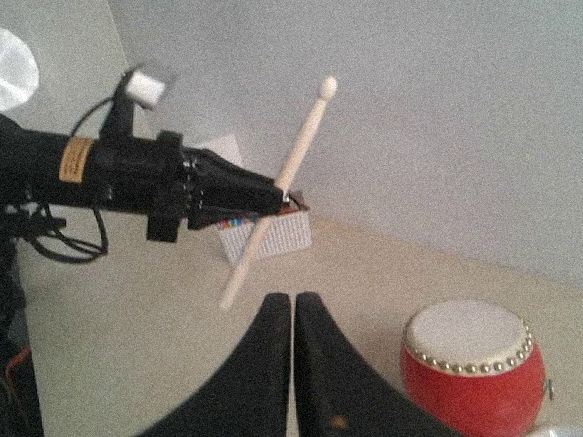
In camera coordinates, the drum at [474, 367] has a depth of 41.9 cm.
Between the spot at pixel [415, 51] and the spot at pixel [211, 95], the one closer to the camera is the spot at pixel [415, 51].
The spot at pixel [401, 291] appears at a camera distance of 77.0 cm.
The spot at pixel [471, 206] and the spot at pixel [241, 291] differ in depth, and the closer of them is the spot at pixel [471, 206].
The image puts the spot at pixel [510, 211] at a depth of 72.0 cm.
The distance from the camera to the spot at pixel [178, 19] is 157.0 cm.
